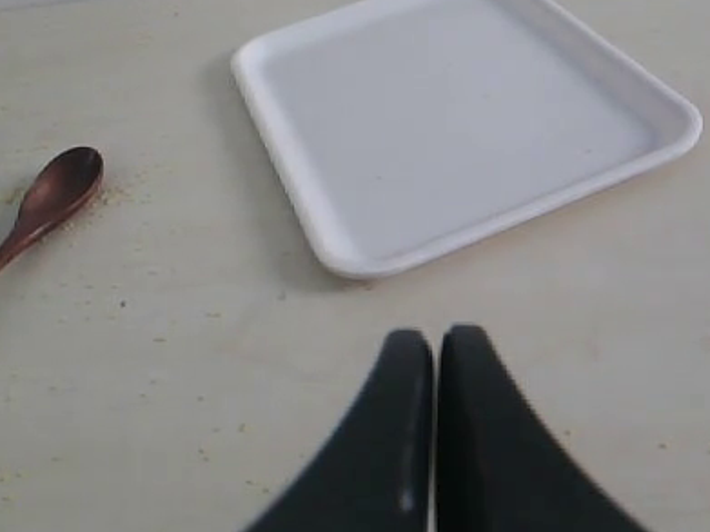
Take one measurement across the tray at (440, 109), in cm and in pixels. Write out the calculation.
True span ≈ 19.5 cm
Edges: (280, 174), (605, 42)
Span in the image = √((605 − 280)² + (174 − 42)²) = 351 px
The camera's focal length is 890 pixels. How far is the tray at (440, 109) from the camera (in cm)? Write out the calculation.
Distance = focal length × true span / span in the image = 890 × 19.5 / 351 = 49.4 cm
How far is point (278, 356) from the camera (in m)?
0.366
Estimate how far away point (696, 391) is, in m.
0.318
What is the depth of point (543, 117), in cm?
46.9
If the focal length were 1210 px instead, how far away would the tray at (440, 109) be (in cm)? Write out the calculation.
Distance = focal length × true span / span in the image = 1210 × 19.5 / 351 = 67.2 cm
